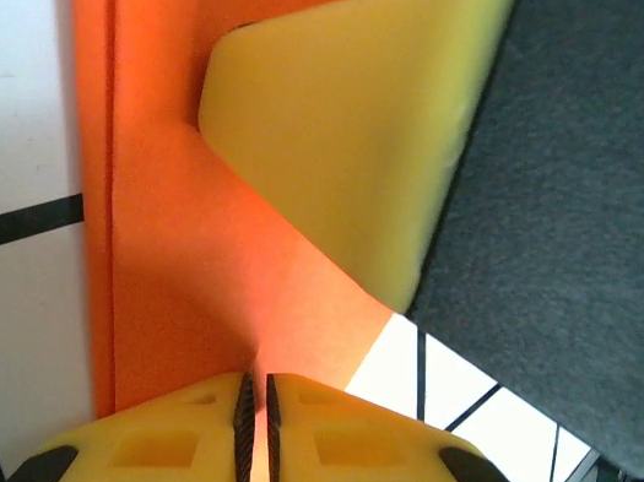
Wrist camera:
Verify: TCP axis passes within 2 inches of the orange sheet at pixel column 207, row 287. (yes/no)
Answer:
Yes.
